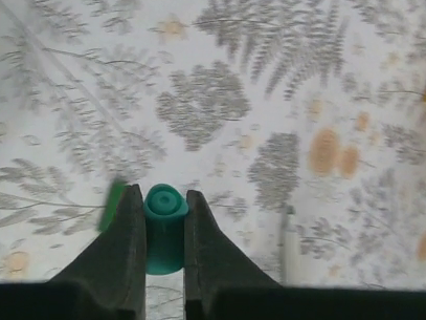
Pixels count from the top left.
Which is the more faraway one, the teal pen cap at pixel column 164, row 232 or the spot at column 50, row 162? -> spot at column 50, row 162
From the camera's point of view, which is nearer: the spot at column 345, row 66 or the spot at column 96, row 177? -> spot at column 96, row 177
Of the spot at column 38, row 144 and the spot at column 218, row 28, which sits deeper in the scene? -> spot at column 218, row 28
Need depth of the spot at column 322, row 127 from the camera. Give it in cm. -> 37.1
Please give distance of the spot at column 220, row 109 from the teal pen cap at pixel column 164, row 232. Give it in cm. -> 17.9
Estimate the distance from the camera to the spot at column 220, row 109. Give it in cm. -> 29.1
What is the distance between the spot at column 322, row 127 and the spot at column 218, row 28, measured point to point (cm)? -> 13.8
